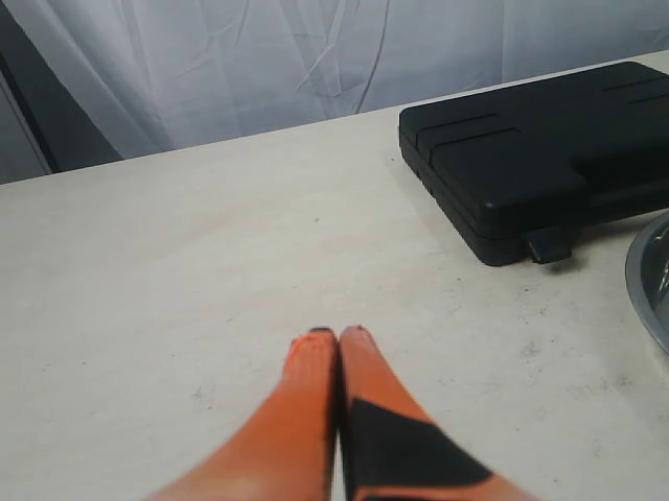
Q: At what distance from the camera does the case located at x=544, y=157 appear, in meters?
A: 0.405
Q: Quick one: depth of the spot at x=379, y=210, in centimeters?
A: 49.6
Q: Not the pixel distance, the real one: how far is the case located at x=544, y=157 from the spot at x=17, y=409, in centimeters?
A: 42.4
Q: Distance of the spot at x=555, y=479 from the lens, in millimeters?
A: 268
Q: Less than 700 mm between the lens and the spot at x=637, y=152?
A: Yes
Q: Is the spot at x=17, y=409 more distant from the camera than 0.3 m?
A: Yes
